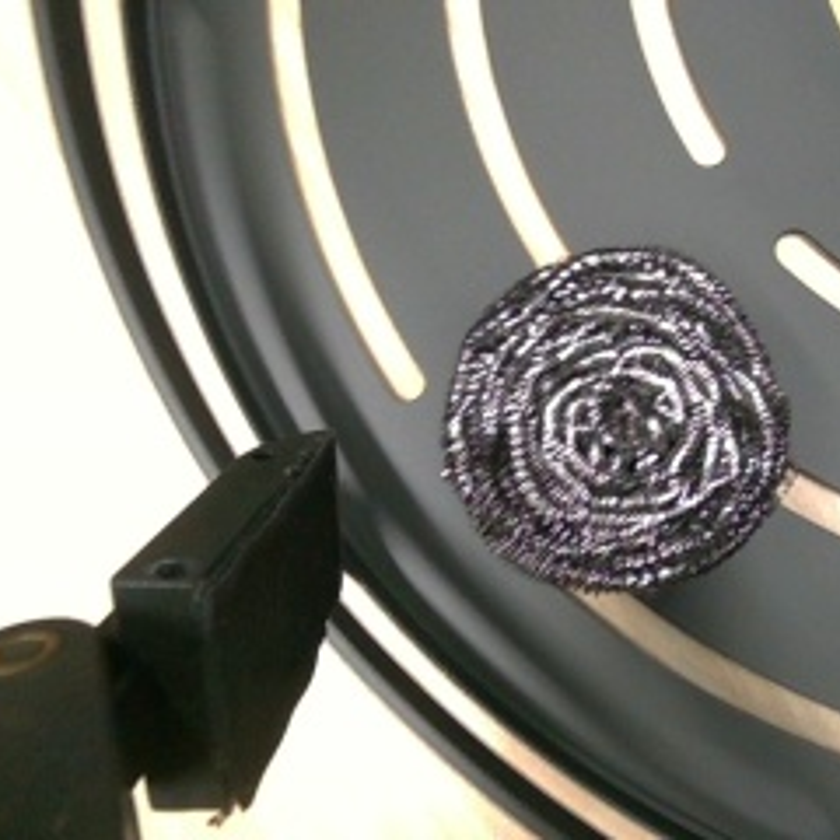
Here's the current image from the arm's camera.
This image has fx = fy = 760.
How far into the scene is the round steel scourer, counting from the camera?
12.1 cm

Looking at the picture, what's the actual width of the round steel scourer?
5.6 cm

